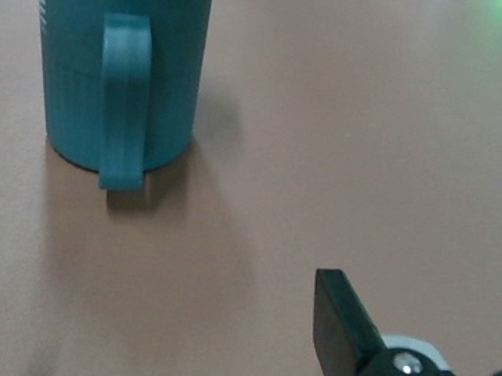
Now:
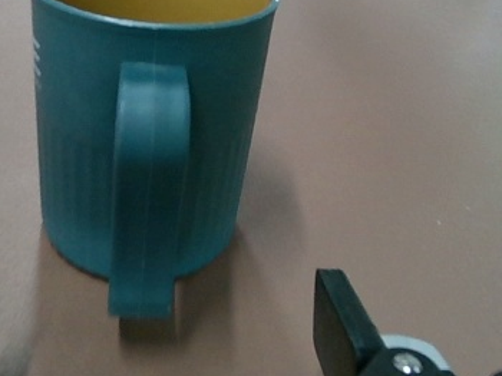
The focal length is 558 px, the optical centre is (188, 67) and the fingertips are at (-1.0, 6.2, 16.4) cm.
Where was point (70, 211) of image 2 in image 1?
[70, 122]
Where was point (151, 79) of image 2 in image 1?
[125, 25]
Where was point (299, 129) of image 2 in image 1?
[248, 67]
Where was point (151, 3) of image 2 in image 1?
out of view
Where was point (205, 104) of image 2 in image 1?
[164, 43]
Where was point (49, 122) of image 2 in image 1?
[53, 58]
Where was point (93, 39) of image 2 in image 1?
out of view
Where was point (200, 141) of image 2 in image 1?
[160, 70]
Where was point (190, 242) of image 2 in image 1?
[155, 143]
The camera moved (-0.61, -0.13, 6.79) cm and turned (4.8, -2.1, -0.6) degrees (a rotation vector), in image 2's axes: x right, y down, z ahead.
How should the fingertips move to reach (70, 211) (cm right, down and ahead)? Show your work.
Same point in image 1: (70, 122)
Lens distortion: small
Without the rotation = (70, 122) rotated by (-4.8, 2.1, 0.6) degrees = (89, 168)
Shift in y = 168 − 211 = -43 px
Pixels from centre = 168 − 67 = 101 px
Depth = (focal length × move down − pixels from centre × move ahead) ÷ shift = (558 × (-0.13) − 101 × 6.79) ÷ (-43) = (-72.54 − 685.79) ÷ (-43) = -758.33 ÷ (-43) = 17.6 cm
Right of the camera = (x − centre x) × depth ÷ focal length = (70 − 188) × 17.6 ÷ 558 = -3.7 cm
Down from the camera = (y − centre y) × depth ÷ focal length = (211 − 67) × 17.6 ÷ 558 = 4.5 cm
From the fingertips = (right, down, depth) − fingertips = (-3.7, 4.5, 17.6) − (-1.0, 6.2, 16.4) = (-2.7, -1.7, 1.2) cm
Is that point where the fingertips would close? maybe
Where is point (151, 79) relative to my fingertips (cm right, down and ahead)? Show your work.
Same point in image 1: (125, 25)
Lens distortion: small
Without the rotation = (125, 25) rotated by (-4.8, 2.1, 0.6) degrees = (146, 71)
Shift in y = 71 − 79 = -8 px, too small to triangulate
Depth by eye ≈ 14.5 cm
Right of the camera = (x − centre x) × depth ÷ focal length = (151 − 188) × 14.5 ÷ 558 = -1.0 cm
Down from the camera = (y − centre y) × depth ÷ focal length = (79 − 67) × 14.5 ÷ 558 = 0.3 cm
From the fingertips = (right, down, depth) − fingertips = (-1.0, 0.3, 14.5) − (-1.0, 6.2, 16.4) = (0.0, -5.9, -1.9) cm
Is that point where the fingertips would close? no
